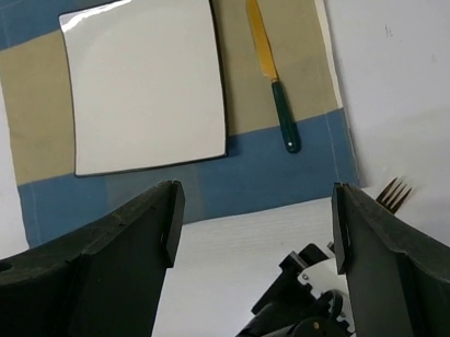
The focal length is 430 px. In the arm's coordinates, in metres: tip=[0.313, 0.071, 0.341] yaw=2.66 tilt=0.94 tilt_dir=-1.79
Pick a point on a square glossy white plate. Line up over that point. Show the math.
Square glossy white plate: at (147, 90)
Spot straight below the gripper: (370, 161)
Gap right in the picture ≈ -0.269 m
Gap up in the picture ≈ 0.083 m
Picture right, in the arm's axes = (cos(yaw), sin(yaw)) = (cos(2.66), sin(2.66)) = (-0.886, 0.463)
Picture up, in the arm's axes = (-sin(yaw), cos(yaw)) = (-0.463, -0.886)
Move = gap right * picture right + gap up * picture up = -0.269 * (-0.886, 0.463) + 0.083 * (-0.463, -0.886) = (0.200, -0.198) m
Goal = tip + move = (0.313, 0.071) + (0.200, -0.198) = (0.513, -0.127) m
Length of the move = sqrt(0.200^2 + (-0.198)^2) = 0.281 m
Lined up already (within 0.02 m)? 0.281 >= 0.02, so no
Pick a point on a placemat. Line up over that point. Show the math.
Placemat: at (258, 177)
Spot straight below the gripper: (370, 161)
Gap right in the picture ≈ -0.122 m
Gap up in the picture ≈ -0.021 m
Picture right, in the arm's axes = (cos(yaw), sin(yaw)) = (cos(2.66), sin(2.66)) = (-0.886, 0.463)
Picture up, in the arm's axes = (-sin(yaw), cos(yaw)) = (-0.463, -0.886)
Move = gap right * picture right + gap up * picture up = -0.122 * (-0.886, 0.463) + (-0.021) * (-0.463, -0.886) = (0.118, -0.038) m
Goal = tip + move = (0.313, 0.071) + (0.118, -0.038) = (0.431, 0.033) m
Length of the move = sqrt(0.118^2 + (-0.038)^2) = 0.124 m
Lined up already (within 0.02 m)? 0.124 >= 0.02, so no
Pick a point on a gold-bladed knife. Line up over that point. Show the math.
Gold-bladed knife: at (290, 135)
Spot straight below the gripper: (370, 161)
Gap right in the picture ≈ -0.085 m
Gap up in the picture ≈ 0.028 m
Picture right, in the arm's axes = (cos(yaw), sin(yaw)) = (cos(2.66), sin(2.66)) = (-0.886, 0.463)
Picture up, in the arm's axes = (-sin(yaw), cos(yaw)) = (-0.463, -0.886)
Move = gap right * picture right + gap up * picture up = -0.085 * (-0.886, 0.463) + 0.028 * (-0.463, -0.886) = (0.062, -0.064) m
Goal = tip + move = (0.313, 0.071) + (0.062, -0.064) = (0.375, 0.007) m
Length of the move = sqrt(0.062^2 + (-0.064)^2) = 0.089 m
Lined up already (within 0.02 m)? 0.089 >= 0.02, so no
